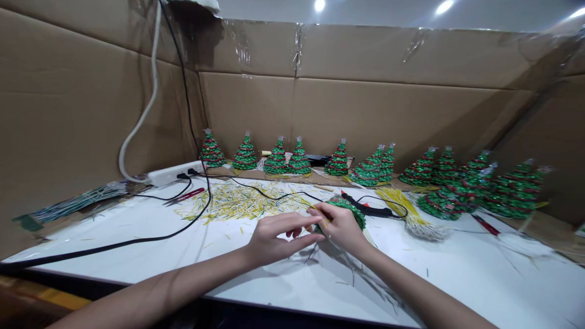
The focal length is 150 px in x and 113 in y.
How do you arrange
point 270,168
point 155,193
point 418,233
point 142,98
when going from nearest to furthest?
point 418,233 → point 142,98 → point 155,193 → point 270,168

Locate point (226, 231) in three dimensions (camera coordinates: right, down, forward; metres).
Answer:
(-0.139, 0.188, 0.325)

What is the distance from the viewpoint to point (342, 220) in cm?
24.8

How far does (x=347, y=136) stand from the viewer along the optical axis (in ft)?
2.079

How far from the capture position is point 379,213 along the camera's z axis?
402mm

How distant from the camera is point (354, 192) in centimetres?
50.2

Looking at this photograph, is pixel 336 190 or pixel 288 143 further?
pixel 288 143

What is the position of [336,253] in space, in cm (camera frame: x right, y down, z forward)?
(8.1, 22.0, 28.7)

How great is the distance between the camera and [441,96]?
51.9 centimetres

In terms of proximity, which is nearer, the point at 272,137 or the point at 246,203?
the point at 246,203

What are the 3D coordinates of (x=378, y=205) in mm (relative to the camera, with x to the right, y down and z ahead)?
(253, 161, 454)

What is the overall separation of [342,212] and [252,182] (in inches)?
14.04

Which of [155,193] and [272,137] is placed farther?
[272,137]

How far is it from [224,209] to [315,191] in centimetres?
27.7

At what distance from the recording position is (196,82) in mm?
537

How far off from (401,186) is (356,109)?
1.378 ft

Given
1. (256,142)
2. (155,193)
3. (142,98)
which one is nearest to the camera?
(142,98)

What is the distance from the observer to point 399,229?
1.205 ft

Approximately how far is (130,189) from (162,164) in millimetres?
117

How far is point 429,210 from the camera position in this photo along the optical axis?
0.435 metres

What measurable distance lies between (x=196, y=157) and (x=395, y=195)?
736mm

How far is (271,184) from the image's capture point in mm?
537

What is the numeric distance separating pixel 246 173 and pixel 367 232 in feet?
1.458
